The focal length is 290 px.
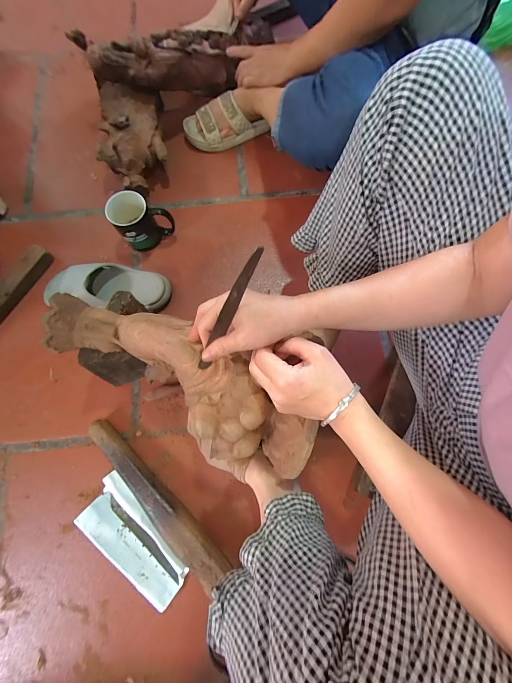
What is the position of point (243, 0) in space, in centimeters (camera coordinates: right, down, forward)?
(-2.7, -70.7, 59.9)

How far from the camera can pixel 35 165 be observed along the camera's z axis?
0.698 meters

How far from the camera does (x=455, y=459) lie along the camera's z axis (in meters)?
0.330

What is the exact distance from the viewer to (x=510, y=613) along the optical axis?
0.201 m

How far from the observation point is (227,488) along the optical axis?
1.755 feet

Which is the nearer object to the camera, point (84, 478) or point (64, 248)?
point (84, 478)

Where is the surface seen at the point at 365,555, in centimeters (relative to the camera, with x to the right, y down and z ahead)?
(11.4, 22.3, 30.0)

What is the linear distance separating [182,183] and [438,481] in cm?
72.9

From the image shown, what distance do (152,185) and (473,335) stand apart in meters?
0.698

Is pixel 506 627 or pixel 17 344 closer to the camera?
pixel 506 627

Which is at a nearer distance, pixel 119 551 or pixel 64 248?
pixel 119 551

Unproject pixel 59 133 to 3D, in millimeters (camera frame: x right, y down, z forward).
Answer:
(-493, -521, 723)

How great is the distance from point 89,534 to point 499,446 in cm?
60.0

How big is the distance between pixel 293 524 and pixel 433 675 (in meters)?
0.183

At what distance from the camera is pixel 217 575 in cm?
46.3

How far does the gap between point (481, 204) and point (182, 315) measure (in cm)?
51.9

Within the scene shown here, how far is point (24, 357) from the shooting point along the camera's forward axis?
596mm

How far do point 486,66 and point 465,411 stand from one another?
35.0 cm

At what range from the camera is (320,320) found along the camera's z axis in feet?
1.014

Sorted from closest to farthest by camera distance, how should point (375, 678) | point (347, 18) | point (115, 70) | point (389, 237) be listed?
point (375, 678)
point (389, 237)
point (347, 18)
point (115, 70)

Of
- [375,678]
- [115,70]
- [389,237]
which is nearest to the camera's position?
[375,678]

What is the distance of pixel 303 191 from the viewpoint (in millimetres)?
687

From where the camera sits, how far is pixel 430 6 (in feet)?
1.565
